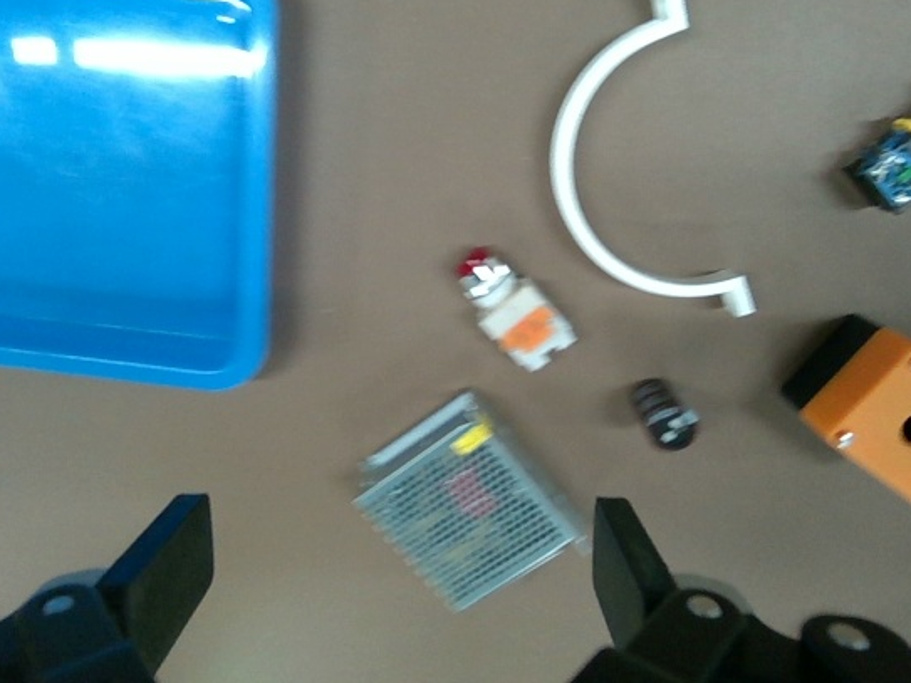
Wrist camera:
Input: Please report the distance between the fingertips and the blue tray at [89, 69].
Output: Close to 36.4 cm.
